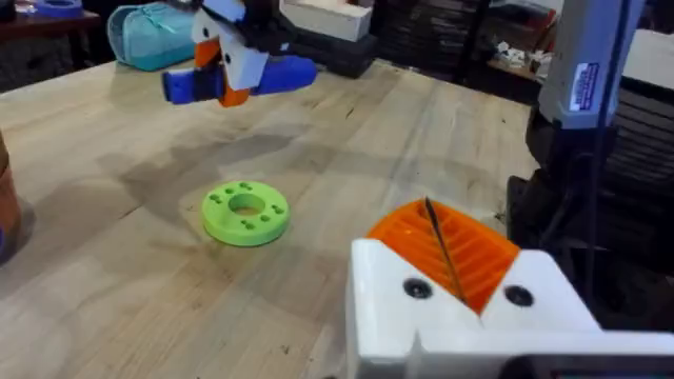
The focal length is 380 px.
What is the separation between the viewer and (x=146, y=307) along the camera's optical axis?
310mm

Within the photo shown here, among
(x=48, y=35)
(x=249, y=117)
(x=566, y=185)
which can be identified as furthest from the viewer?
(x=48, y=35)

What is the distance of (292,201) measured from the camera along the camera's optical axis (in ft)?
1.491

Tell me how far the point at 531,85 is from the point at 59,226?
1.593 m

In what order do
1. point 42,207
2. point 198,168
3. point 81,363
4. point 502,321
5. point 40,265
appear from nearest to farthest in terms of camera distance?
point 502,321
point 81,363
point 40,265
point 42,207
point 198,168

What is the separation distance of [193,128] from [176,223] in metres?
0.205

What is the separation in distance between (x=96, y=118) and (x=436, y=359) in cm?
57.9

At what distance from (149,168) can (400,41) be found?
1.285 metres

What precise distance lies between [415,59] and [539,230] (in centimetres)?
121.0

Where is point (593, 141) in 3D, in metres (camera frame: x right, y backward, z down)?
(0.264, -0.391, -0.053)

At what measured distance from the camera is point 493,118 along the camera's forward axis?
79.3 centimetres

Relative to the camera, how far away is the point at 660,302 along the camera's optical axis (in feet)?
1.317

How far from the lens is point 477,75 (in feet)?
5.039

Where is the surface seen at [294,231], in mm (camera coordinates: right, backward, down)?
(-43, -413, 41)

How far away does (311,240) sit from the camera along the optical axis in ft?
1.334

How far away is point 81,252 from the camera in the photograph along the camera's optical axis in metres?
0.343

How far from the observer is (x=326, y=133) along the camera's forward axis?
611mm

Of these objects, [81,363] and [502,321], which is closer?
[502,321]

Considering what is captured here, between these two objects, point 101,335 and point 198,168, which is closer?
point 101,335

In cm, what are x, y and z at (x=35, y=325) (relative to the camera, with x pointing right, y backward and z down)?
(-22.0, -28.2, 9.8)

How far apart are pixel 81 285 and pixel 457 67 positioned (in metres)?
1.487

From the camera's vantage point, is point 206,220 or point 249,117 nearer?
point 206,220

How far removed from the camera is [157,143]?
502 millimetres
